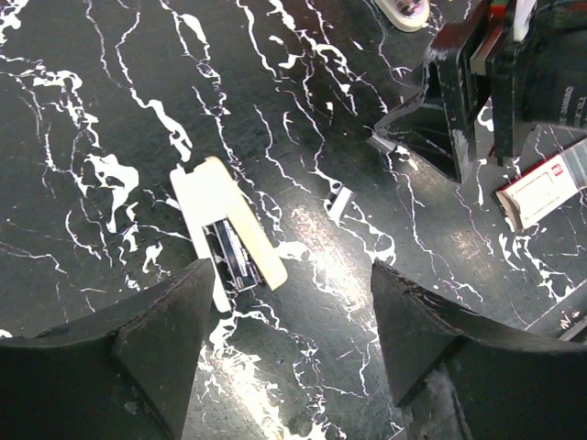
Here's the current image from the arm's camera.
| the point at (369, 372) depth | 289 mm. |
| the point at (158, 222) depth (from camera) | 264 mm. |
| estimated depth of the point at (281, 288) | 279 mm. |
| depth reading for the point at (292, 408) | 276 mm. |
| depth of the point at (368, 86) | 300 mm. |
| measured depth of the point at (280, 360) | 276 mm. |
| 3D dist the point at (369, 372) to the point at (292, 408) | 68 mm. |
